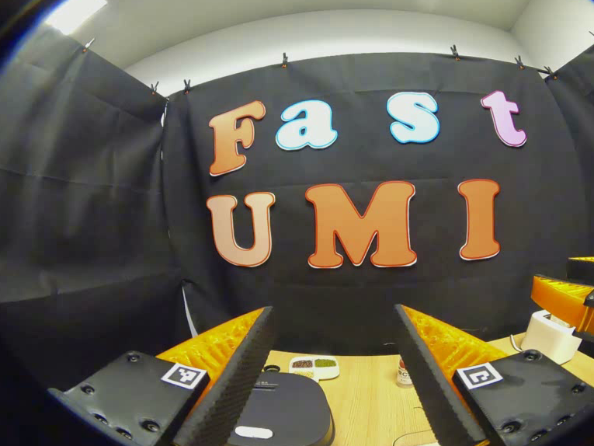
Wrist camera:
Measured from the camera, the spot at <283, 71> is 38.2 inches away.
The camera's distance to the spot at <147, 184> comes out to 40.9 inches.
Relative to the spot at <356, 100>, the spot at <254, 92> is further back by 7.9 inches.
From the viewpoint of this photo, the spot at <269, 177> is 37.6 inches away.
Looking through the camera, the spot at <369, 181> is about 31.3 inches away.
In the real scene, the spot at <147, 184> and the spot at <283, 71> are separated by 34.9 inches, point to point.
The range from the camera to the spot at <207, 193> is 43.3 inches.
